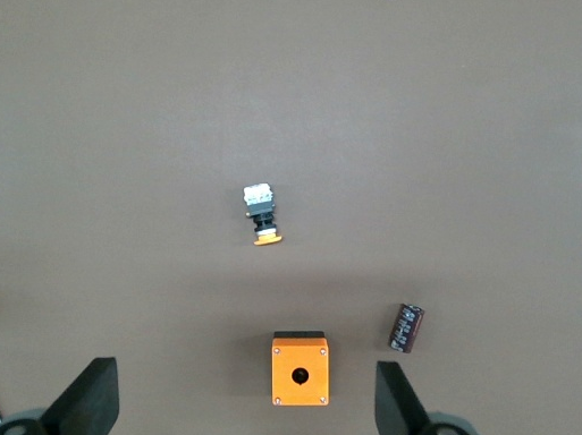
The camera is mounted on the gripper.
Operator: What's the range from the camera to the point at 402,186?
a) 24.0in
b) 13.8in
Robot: a
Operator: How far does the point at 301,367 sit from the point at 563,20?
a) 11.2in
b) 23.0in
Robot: b
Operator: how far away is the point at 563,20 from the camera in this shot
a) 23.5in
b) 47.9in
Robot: a
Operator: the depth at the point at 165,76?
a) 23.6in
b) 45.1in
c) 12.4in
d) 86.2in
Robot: a
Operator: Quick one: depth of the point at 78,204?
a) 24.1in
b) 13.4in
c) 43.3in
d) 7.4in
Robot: a
